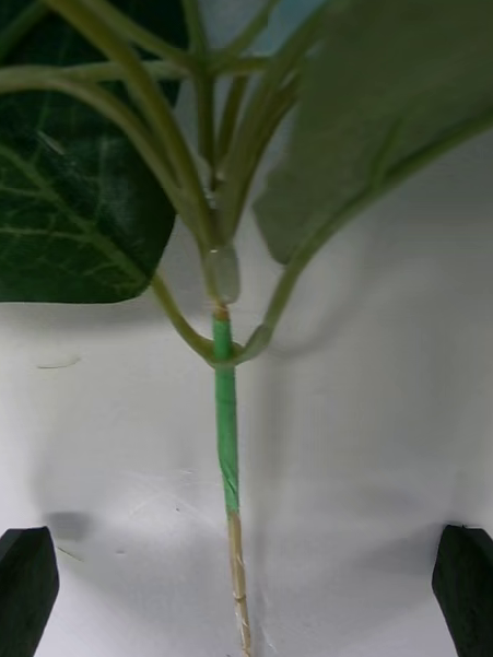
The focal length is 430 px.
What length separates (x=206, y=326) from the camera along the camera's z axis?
8.5 centimetres

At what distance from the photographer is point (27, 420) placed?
0.317ft

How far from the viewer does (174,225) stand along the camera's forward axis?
7.7 cm

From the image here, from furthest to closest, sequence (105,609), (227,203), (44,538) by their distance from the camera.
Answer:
(105,609) → (44,538) → (227,203)

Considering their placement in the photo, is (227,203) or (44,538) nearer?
(227,203)

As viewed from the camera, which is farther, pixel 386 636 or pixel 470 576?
pixel 386 636

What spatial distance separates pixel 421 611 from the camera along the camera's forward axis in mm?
110

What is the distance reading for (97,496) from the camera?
0.339 feet

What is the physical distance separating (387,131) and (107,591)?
5.06 inches

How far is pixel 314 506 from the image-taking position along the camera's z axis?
0.327ft

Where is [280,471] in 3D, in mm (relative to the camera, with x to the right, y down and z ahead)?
(8, 32, 97)

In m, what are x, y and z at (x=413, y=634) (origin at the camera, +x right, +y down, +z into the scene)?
(0.045, 0.082, 0.114)

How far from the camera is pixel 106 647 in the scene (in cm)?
12.4

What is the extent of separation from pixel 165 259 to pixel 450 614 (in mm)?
100

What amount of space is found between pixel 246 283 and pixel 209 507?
56 mm

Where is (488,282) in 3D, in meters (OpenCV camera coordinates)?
(0.044, -0.008, 0.078)

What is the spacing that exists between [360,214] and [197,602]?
10.7 cm

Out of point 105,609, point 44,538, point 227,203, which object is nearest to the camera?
point 227,203

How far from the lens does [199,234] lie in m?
0.08

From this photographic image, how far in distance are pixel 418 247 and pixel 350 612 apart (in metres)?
0.10

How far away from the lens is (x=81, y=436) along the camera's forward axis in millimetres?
97

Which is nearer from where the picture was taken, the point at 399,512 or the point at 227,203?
the point at 227,203

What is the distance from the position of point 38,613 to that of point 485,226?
0.12 m
